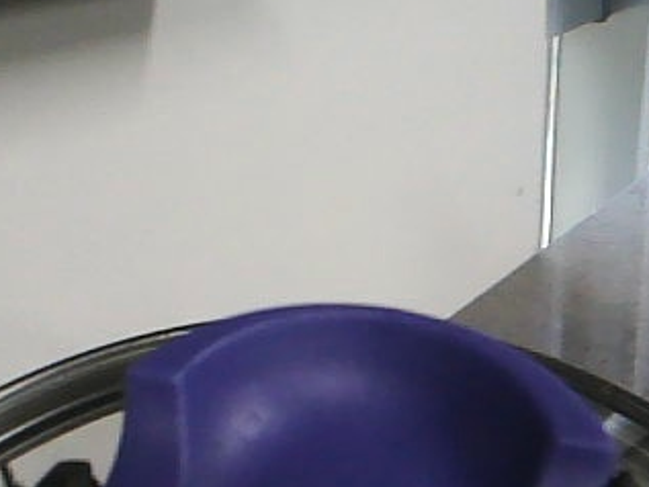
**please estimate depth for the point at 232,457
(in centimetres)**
11.2 cm

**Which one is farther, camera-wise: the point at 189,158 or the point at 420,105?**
the point at 420,105

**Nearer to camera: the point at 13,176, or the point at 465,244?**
the point at 13,176

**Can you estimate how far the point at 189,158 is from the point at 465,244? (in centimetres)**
28.4 cm

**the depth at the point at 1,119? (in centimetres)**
39.4 cm

